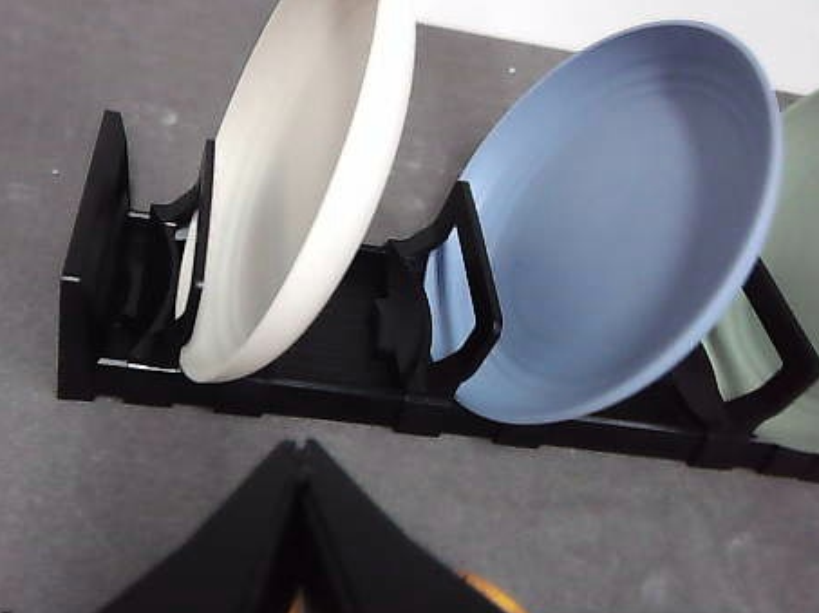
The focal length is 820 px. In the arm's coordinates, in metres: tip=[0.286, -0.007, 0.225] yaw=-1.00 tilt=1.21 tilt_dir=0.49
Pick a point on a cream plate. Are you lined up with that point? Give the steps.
Cream plate: pixel (310, 156)
Going straight down, the gripper lands: below the picture
Error right in the picture ~ 0.024 m
Error up in the picture ~ 0.241 m
Picture right, in the arm's axes = (cos(yaw), sin(yaw)) = (cos(-1.00), sin(-1.00)) = (0.540, -0.841)
Picture up, in the arm's axes = (-sin(yaw), cos(yaw)) = (0.841, 0.540)
Move = error right * picture right + error up * picture up = 0.024 * (0.540, -0.841) + 0.241 * (0.841, 0.540) = (0.216, 0.110) m
New position = tip + move = (0.286, -0.007) + (0.216, 0.110) = (0.502, 0.103) m
Length of the move = sqrt(0.216**2 + 0.110**2) = 0.242 m
Lined up (within 0.02 m)? 0.242 >= 0.02, so no
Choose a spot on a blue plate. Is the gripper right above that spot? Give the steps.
Blue plate: pixel (630, 221)
Going straight down, the gripper lands: below the picture
Error right in the picture ~ 0.177 m
Error up in the picture ~ 0.239 m
Picture right, in the arm's axes = (cos(yaw), sin(yaw)) = (cos(-1.00), sin(-1.00)) = (0.540, -0.841)
Picture up, in the arm's axes = (-sin(yaw), cos(yaw)) = (0.841, 0.540)
Move = error right * picture right + error up * picture up = 0.177 * (0.540, -0.841) + 0.239 * (0.841, 0.540) = (0.297, -0.020) m
New position = tip + move = (0.286, -0.007) + (0.297, -0.020) = (0.583, -0.027) m
Length of the move = sqrt(0.297**2 + (-0.020)**2) = 0.298 m
Lined up (within 0.02 m)? 0.298 >= 0.02, so no
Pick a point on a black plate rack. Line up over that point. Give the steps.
Black plate rack: pixel (302, 364)
Going straight down, the gripper lands: below the picture
Error right in the picture ~ 0.044 m
Error up in the picture ~ 0.218 m
Picture right, in the arm's axes = (cos(yaw), sin(yaw)) = (cos(-1.00), sin(-1.00)) = (0.540, -0.841)
Picture up, in the arm's axes = (-sin(yaw), cos(yaw)) = (0.841, 0.540)
Move = error right * picture right + error up * picture up = 0.044 * (0.540, -0.841) + 0.218 * (0.841, 0.540) = (0.207, 0.081) m
New position = tip + move = (0.286, -0.007) + (0.207, 0.081) = (0.493, 0.074) m
Length of the move = sqrt(0.207**2 + 0.081**2) = 0.222 m
Lined up to begin with (within 0.02 m)? 0.222 >= 0.02, so no
